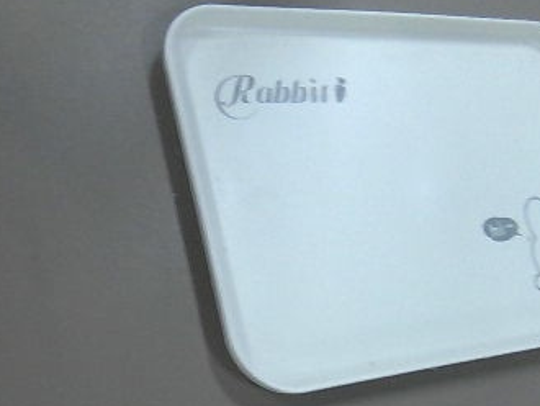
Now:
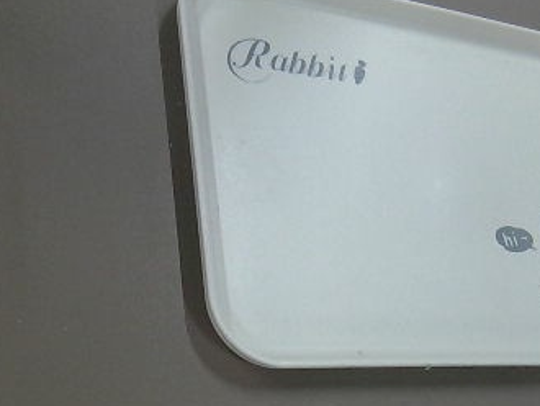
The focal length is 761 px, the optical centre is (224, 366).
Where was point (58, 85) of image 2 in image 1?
[62, 155]
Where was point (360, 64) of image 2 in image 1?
[340, 82]
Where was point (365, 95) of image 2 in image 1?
[348, 112]
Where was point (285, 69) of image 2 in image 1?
[271, 100]
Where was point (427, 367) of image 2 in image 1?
[434, 366]
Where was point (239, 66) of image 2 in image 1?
[228, 105]
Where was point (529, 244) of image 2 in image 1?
[514, 231]
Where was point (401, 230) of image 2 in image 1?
[395, 239]
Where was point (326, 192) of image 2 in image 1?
[322, 214]
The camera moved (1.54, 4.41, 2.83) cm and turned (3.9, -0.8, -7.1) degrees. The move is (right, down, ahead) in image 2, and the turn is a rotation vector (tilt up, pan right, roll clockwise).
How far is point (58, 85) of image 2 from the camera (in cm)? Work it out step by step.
Same point in image 1: (62, 155)
Lens distortion: small
Without the rotation = (62, 155) rotated by (-3.9, 0.8, 7.1) degrees = (99, 193)
Shift in y = 193 - 85 = 108 px
Pixels from centre = 193 - 366 = -173 px
Depth = (focal length × move down - pixels from centre × move ahead) / shift = (761 × 4.41 - (-173) × 2.83) / 108 = (3356.01 - (-489.59)) / 108 = 3845.6 / 108 = 35.6 cm
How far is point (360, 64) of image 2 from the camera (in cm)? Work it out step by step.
Same point in image 1: (340, 82)
Lens distortion: small
Without the rotation = (340, 82) rotated by (-3.9, 0.8, 7.1) degrees = (379, 156)
Shift in y = 156 - 64 = 92 px
Pixels from centre = 156 - 366 = -210 px
Depth = (focal length × move down - pixels from centre × move ahead) / shift = (761 × 4.41 - (-210) × 2.83) / 92 = (3356.01 - (-594.3)) / 92 = 3950.31 / 92 = 42.9 cm
